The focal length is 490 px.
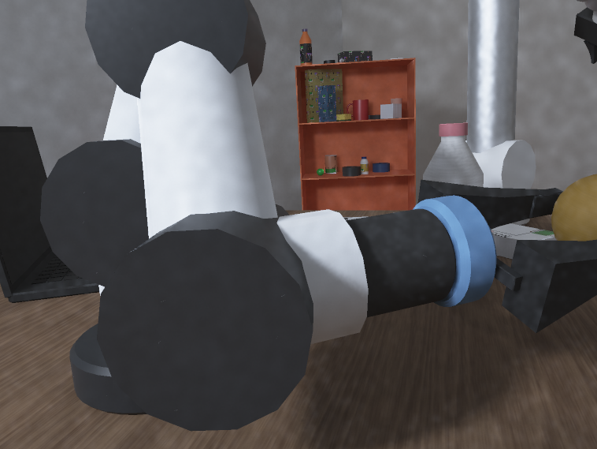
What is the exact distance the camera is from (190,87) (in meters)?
0.284

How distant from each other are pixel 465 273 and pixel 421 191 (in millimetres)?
100

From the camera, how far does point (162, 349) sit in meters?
0.226

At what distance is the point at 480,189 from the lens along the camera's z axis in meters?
0.378

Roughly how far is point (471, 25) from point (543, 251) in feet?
2.166

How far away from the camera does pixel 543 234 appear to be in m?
0.661

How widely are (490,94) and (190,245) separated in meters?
0.737

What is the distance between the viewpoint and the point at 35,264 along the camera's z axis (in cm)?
69.4

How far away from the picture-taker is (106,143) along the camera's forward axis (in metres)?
0.311

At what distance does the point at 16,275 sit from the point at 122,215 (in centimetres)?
38.0

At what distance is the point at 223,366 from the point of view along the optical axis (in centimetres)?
22.7

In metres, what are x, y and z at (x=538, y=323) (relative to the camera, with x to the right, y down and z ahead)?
(0.137, 0.056, 0.282)

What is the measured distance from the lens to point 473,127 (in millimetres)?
845

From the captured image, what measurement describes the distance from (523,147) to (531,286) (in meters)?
0.622

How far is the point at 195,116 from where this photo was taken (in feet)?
0.908

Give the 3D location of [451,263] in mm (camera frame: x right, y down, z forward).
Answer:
(90, 23, 289)

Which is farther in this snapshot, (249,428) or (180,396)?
(249,428)

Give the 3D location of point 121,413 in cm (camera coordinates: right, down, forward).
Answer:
(-12.2, 13.0, 33.8)

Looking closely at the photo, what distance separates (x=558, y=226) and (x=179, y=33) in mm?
296
